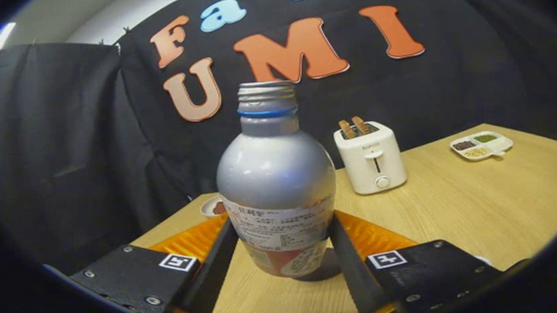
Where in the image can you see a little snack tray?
[481, 145]

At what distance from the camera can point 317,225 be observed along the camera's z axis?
0.379 ft

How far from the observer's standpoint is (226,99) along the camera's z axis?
3.097 ft

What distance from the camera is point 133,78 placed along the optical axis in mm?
1102

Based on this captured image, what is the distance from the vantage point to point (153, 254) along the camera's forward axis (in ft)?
0.254

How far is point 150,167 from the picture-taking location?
3.847 feet

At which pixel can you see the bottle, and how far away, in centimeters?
[276, 189], 9.7 centimeters

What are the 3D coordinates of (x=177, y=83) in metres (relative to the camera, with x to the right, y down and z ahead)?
(-0.540, -0.434, 1.013)

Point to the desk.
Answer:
(483, 209)

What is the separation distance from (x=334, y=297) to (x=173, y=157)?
4.030ft

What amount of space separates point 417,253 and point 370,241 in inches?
1.18

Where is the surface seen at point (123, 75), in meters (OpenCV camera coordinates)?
(-1.072, -0.608, 1.123)

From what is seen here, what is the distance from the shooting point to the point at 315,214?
109mm

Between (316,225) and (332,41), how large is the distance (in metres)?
0.794

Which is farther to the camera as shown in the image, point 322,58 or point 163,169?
point 163,169

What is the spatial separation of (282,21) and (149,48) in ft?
2.836

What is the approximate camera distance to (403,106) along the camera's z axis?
2.251ft

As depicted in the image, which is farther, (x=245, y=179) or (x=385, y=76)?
(x=385, y=76)

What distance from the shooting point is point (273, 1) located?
682 millimetres

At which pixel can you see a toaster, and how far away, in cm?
(371, 157), 44.1 cm
